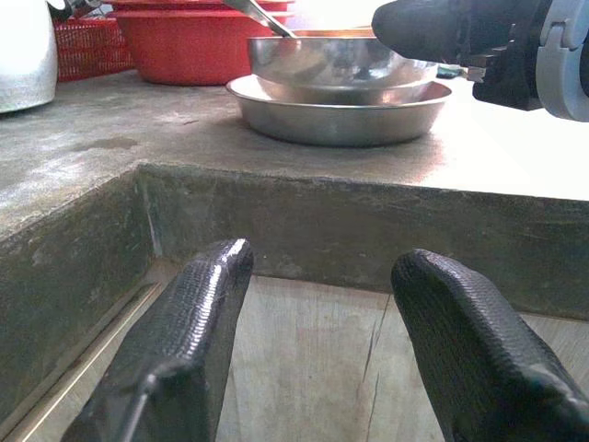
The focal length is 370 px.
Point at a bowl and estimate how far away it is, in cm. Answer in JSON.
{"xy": [304, 62], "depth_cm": 23.5}
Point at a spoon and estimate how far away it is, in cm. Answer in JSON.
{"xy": [259, 16], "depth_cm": 21.7}
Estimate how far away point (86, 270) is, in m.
0.20
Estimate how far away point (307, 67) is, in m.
0.24
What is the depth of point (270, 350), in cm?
32.1
